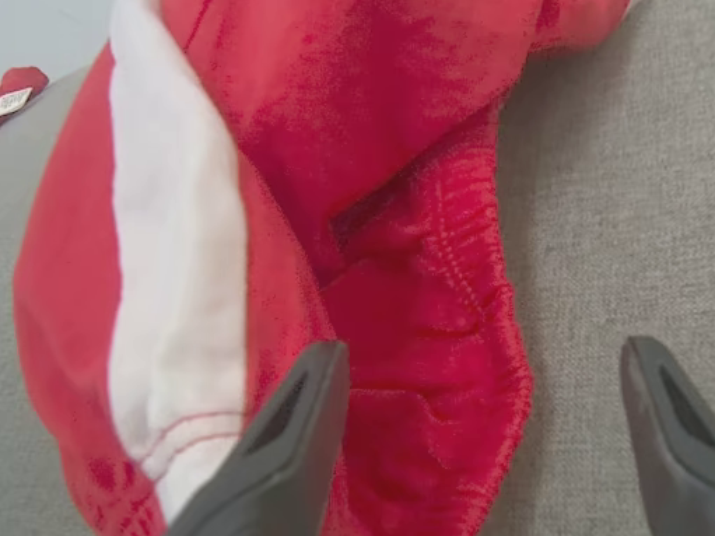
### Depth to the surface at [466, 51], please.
About 6.2 inches.

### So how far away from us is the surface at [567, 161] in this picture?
About 7.1 inches.

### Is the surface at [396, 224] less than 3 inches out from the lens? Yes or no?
No.

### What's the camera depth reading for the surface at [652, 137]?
About 6.6 inches.

